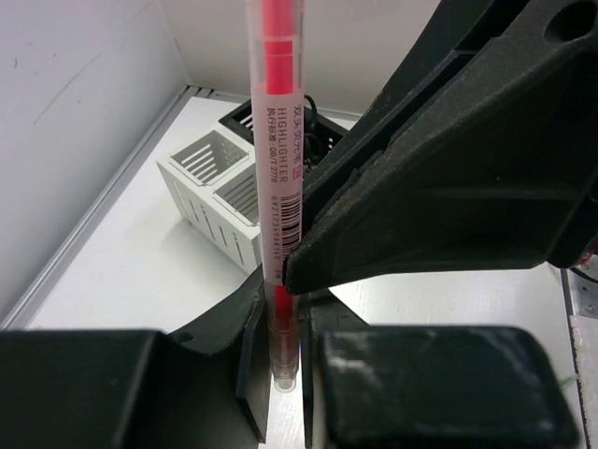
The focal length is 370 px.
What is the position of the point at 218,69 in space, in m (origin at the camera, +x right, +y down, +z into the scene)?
(-0.181, -0.346, 0.789)

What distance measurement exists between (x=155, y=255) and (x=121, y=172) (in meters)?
0.218

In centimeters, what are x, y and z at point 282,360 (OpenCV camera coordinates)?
(-0.6, 4.3, 11.9)

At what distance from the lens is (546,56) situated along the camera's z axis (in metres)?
0.069

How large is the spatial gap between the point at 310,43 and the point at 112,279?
53.8 cm

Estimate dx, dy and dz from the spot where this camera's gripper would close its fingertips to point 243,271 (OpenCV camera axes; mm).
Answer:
(-77, 44, 374)

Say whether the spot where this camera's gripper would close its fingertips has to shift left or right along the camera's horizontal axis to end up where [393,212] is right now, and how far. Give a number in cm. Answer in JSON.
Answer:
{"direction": "right", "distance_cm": 2.8}

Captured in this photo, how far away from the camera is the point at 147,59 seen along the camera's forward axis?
697 mm

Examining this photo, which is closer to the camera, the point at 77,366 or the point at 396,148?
the point at 77,366

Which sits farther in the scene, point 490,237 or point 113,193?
point 113,193

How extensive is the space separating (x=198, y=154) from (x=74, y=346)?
0.508 metres

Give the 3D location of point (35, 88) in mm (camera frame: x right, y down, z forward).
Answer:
(-372, -196, 503)

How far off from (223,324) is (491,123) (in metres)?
0.074

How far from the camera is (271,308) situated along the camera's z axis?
0.105m

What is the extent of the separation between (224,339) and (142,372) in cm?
3.7

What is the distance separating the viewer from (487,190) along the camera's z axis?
0.089 metres

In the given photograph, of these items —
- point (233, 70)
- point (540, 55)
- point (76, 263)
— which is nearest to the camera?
point (540, 55)

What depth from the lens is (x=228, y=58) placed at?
0.760 meters

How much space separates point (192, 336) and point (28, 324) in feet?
1.821

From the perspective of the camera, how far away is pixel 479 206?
9.7cm

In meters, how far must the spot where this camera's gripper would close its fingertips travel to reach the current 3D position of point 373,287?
0.378

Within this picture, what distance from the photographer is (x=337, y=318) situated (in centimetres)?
8.7

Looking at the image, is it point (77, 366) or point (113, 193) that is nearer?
point (77, 366)

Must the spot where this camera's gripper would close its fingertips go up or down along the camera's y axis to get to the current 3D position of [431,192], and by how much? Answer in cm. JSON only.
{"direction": "up", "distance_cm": 2.5}

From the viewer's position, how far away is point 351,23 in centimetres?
63.7

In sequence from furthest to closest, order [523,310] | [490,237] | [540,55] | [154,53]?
[154,53] → [523,310] → [490,237] → [540,55]

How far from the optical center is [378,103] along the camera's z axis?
0.092 metres
